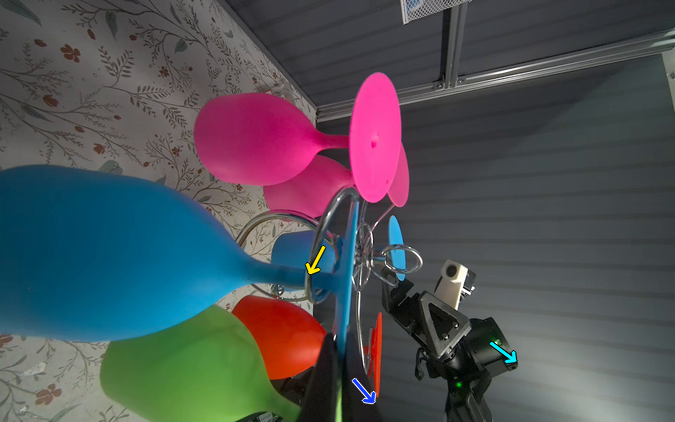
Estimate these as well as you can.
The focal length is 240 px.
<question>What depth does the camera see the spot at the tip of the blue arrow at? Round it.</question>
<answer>Approx. 6 centimeters.</answer>
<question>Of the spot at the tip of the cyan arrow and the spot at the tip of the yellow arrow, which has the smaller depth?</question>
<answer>The spot at the tip of the yellow arrow.</answer>
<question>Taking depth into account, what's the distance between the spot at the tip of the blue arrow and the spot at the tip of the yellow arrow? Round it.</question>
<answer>Approx. 5 centimeters.</answer>
